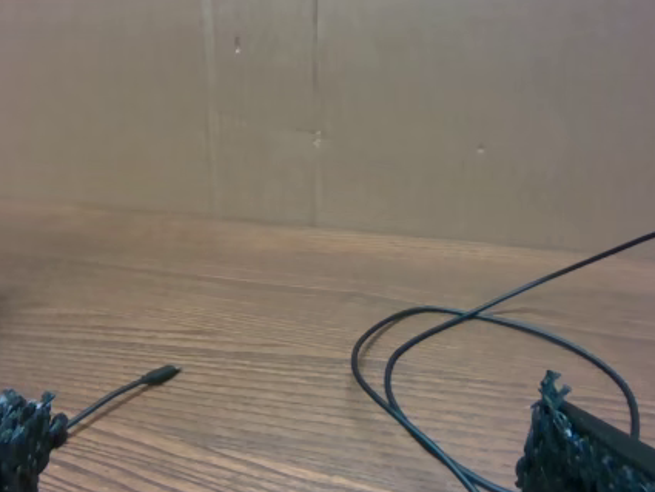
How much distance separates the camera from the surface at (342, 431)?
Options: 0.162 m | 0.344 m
0.344 m

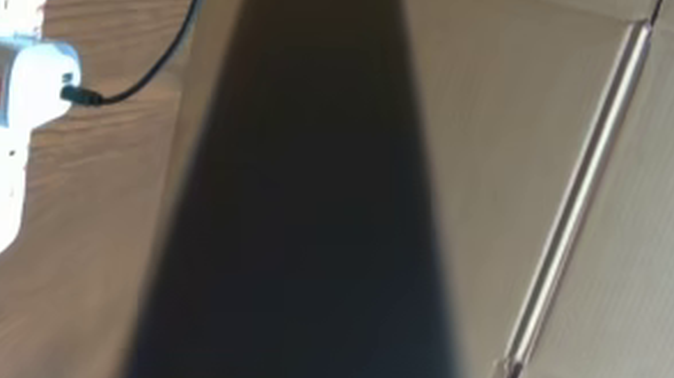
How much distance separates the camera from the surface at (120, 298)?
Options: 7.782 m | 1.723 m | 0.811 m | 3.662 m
0.811 m

